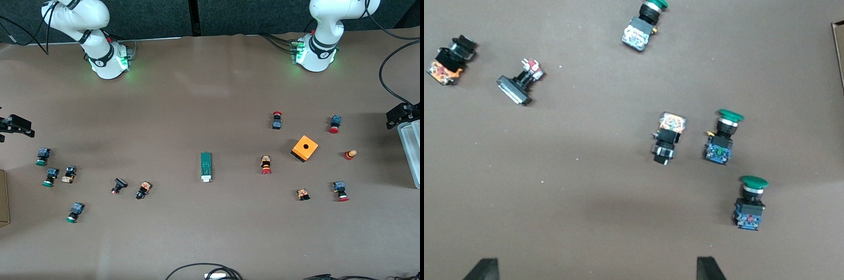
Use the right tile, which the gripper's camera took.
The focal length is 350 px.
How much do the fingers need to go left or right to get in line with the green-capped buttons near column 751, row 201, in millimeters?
right: 206 millimeters
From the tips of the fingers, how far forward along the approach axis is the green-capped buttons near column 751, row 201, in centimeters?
approximately 34.6 centimeters
